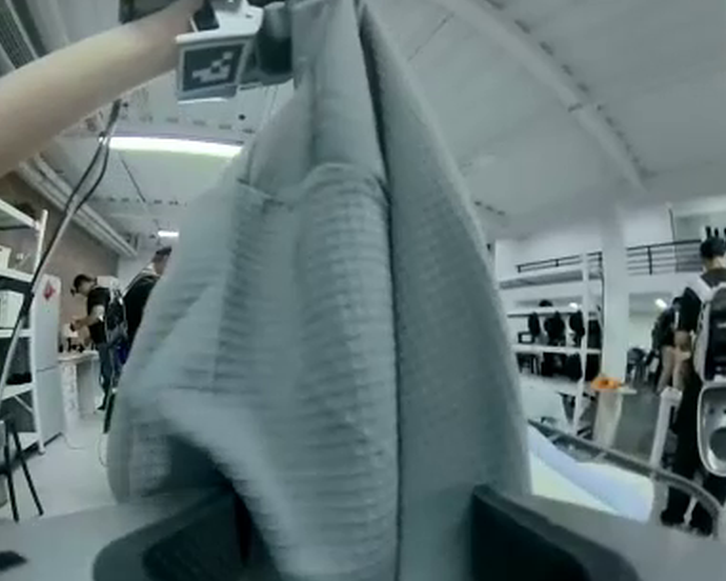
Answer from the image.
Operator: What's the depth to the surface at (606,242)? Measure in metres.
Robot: 2.736
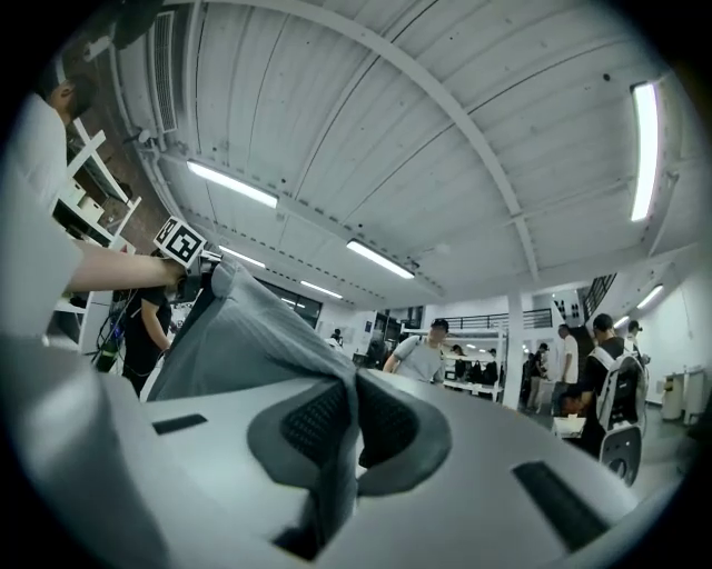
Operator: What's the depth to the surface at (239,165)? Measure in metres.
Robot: 1.569
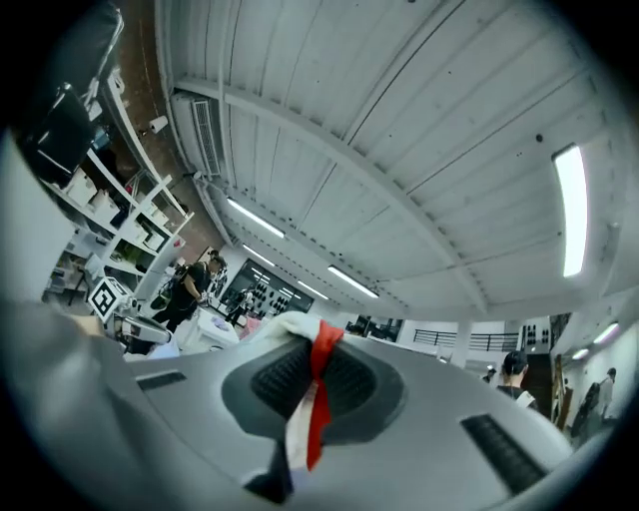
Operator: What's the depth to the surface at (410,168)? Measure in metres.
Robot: 1.154
